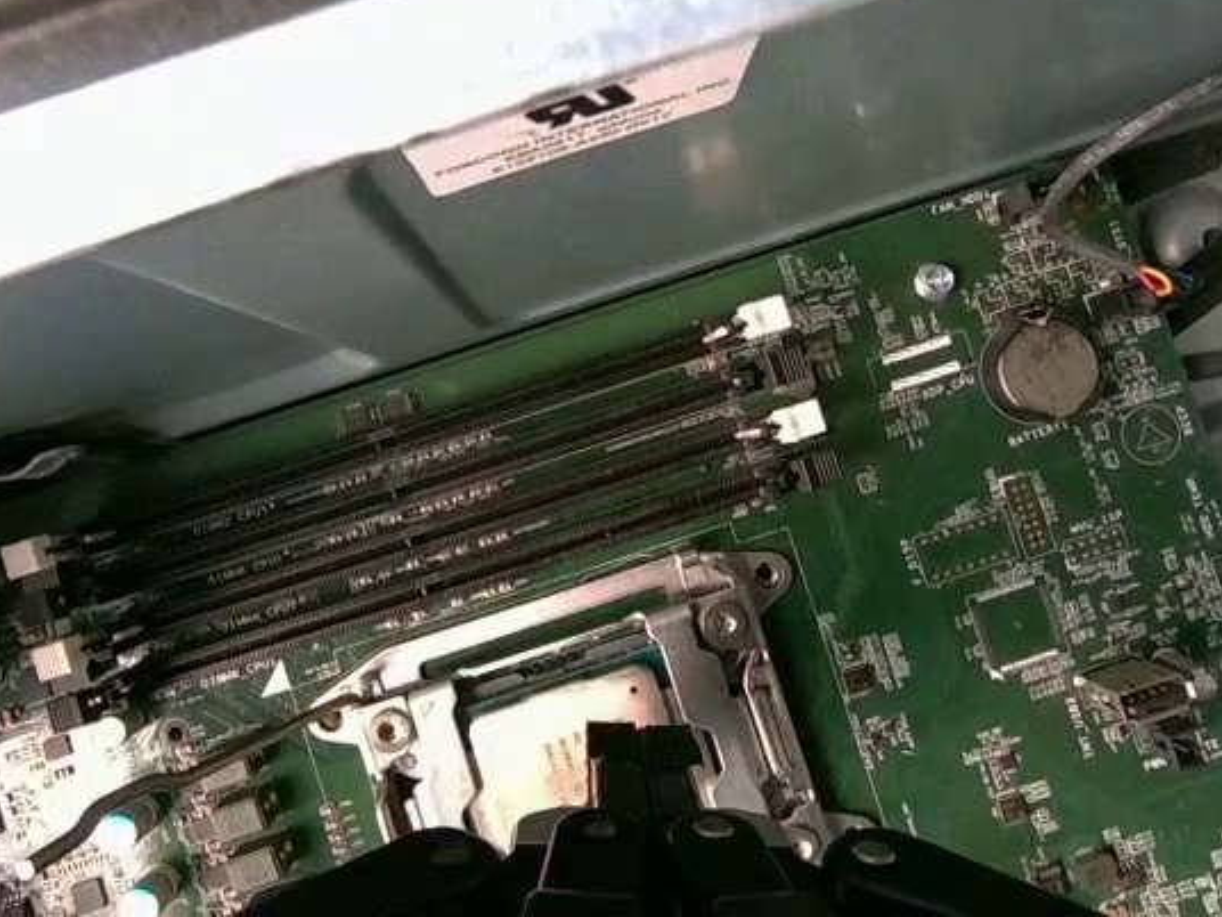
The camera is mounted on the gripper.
breadth of the coin battery - 23 millimetres
the triangle-in-circle sign - width - 13 millimetres
farther of the triangle-in-circle sign and the white label - the triangle-in-circle sign
